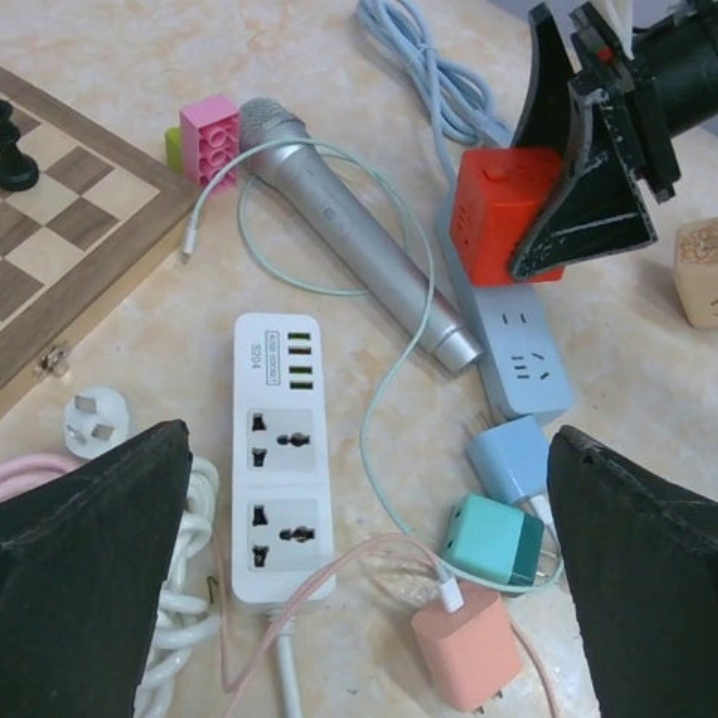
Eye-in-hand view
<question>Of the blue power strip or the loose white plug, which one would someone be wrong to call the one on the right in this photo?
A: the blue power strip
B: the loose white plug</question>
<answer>B</answer>
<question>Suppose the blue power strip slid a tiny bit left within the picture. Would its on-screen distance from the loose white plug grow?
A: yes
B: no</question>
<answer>B</answer>
